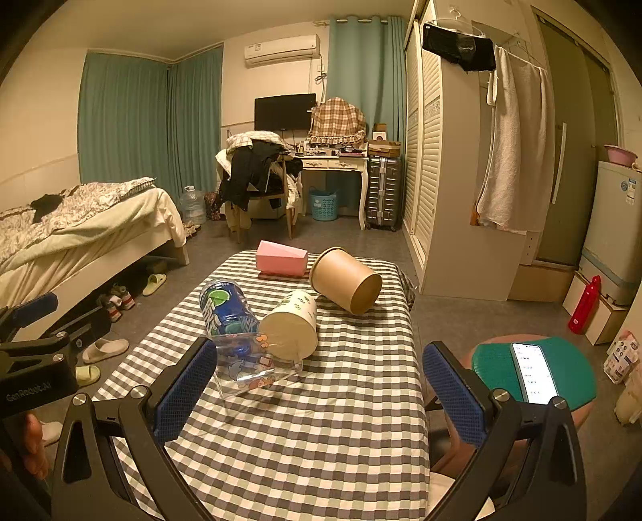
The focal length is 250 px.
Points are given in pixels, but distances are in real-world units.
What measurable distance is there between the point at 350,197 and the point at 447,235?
5.229ft

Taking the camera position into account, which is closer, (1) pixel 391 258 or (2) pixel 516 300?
(2) pixel 516 300

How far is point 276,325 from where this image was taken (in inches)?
10.89

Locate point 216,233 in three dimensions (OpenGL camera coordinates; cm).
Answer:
(-103.0, 34.6, -226.8)

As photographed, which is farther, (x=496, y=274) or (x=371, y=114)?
(x=371, y=114)

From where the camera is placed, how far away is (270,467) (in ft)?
0.543

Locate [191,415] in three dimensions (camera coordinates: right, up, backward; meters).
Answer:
(-0.139, -0.158, -0.205)

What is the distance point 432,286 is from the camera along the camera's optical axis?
1.295 m

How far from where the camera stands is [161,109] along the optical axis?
2382mm

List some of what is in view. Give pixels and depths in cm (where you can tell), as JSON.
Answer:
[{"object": "clear cup", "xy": [251, 367]}, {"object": "white paper cup", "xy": [291, 325], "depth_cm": 27.4}, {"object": "brown paper cup", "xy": [345, 281], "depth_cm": 35.3}, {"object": "checkered table", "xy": [305, 453], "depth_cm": 18.1}, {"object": "blue bottle", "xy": [227, 307], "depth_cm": 28.6}]

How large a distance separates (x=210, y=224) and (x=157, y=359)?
2.603 m

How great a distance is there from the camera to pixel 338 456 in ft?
0.582

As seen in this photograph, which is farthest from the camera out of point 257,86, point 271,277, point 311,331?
point 257,86

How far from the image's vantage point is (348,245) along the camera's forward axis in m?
2.003

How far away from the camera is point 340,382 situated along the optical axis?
0.259 meters

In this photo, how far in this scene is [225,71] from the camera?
2236 mm

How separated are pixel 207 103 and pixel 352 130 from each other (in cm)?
201.7

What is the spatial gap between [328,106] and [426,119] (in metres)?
1.200
